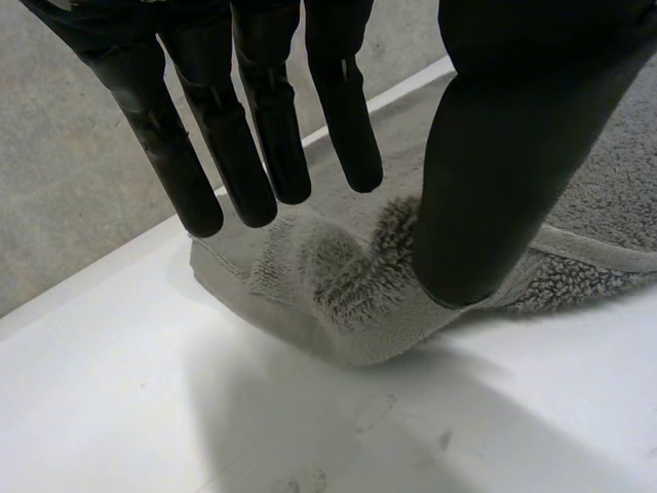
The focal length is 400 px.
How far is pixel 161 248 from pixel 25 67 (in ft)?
0.951

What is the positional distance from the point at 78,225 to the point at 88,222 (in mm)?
14

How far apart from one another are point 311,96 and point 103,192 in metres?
0.368

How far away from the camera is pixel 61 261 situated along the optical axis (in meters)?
0.573

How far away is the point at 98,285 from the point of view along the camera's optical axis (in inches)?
19.17

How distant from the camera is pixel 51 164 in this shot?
545 millimetres

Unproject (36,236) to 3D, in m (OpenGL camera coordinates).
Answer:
(-0.407, 0.018, -0.554)

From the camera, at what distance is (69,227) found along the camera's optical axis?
0.570 metres

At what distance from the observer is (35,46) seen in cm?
51.2

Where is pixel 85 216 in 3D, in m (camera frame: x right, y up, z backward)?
(-0.351, 0.049, -0.576)

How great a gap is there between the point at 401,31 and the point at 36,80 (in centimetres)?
59.9

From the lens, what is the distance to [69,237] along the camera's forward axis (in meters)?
0.572

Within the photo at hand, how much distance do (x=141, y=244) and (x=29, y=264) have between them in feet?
0.518

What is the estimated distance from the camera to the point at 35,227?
55.1 cm

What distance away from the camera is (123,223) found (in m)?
0.601

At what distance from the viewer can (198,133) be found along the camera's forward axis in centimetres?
62.3

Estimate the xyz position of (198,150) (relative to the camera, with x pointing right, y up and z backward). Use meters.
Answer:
(-0.206, 0.156, -0.632)

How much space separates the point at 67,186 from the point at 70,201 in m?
0.022
